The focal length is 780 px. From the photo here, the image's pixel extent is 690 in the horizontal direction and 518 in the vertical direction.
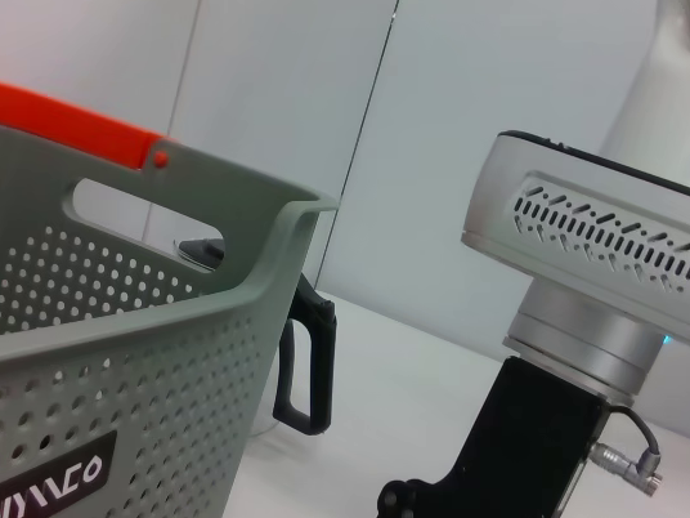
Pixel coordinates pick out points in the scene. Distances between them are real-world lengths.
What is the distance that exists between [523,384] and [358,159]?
659mm

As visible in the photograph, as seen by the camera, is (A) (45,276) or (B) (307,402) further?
(B) (307,402)

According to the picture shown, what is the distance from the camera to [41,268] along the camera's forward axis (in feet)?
1.508

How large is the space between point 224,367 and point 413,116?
0.656 m

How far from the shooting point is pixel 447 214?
3.021 feet

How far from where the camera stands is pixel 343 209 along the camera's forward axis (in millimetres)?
974

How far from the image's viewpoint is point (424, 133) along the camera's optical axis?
926 mm

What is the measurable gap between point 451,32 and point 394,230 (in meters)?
0.238

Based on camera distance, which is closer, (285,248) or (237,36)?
(285,248)

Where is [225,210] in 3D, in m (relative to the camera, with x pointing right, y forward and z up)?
(-0.063, 0.412, 0.026)

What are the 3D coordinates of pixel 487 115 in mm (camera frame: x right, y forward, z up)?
(161, 894, 163)

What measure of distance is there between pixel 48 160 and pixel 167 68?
0.191m

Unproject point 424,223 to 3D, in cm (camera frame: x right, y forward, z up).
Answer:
(9.4, 93.2, 4.2)

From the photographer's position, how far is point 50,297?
45.9 centimetres

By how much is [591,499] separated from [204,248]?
350 mm

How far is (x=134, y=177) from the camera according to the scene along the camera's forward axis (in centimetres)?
43.7

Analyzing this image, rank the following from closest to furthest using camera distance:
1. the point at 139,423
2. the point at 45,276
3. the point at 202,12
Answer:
the point at 139,423 → the point at 45,276 → the point at 202,12

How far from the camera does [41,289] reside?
1.510 feet

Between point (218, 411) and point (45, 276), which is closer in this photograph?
point (218, 411)

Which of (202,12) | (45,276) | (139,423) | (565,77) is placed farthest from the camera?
(565,77)

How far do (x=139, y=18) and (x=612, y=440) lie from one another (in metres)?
0.561

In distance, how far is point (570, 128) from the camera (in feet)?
2.820

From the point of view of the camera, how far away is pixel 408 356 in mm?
823
